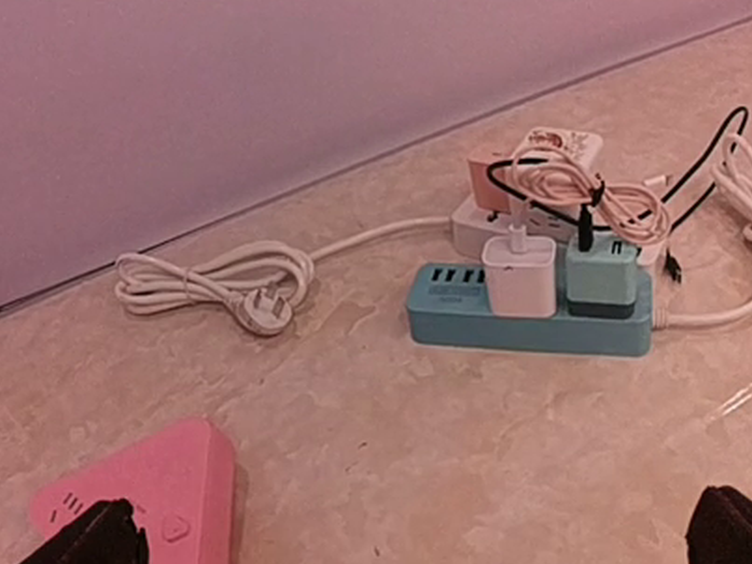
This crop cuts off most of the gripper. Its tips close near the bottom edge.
how much to nudge the hand left or right for the teal power strip
Answer in millimetres. Count right as positive.
Answer:
27
What is the remaining forward travel for the fingers to reach the teal power strip? Answer in millimetres.
Answer:
291
